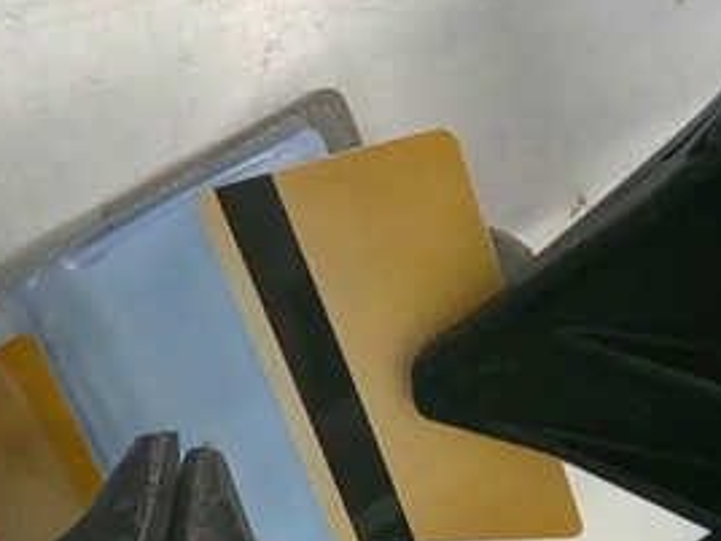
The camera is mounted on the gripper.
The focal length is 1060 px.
Prompt: Tell me the distance from the viewpoint to point <251, 238>. Give it in mm.
Response: About 199 mm.

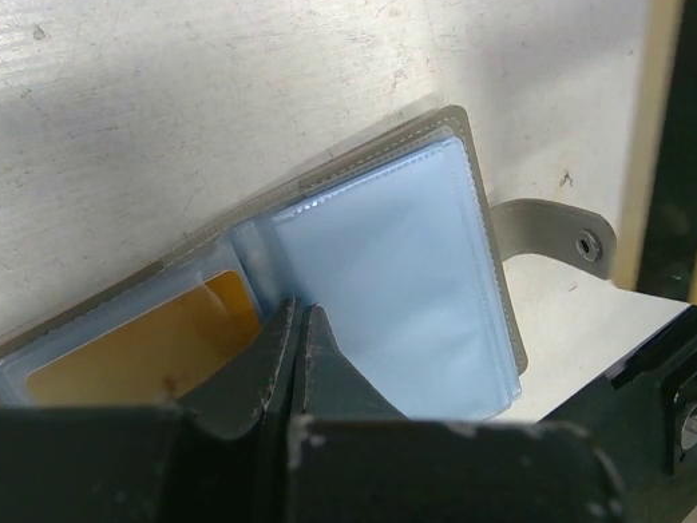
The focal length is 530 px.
Prompt: Tell me the distance from the viewpoint to point <170, 39>. Give it in mm.
Response: About 121 mm.

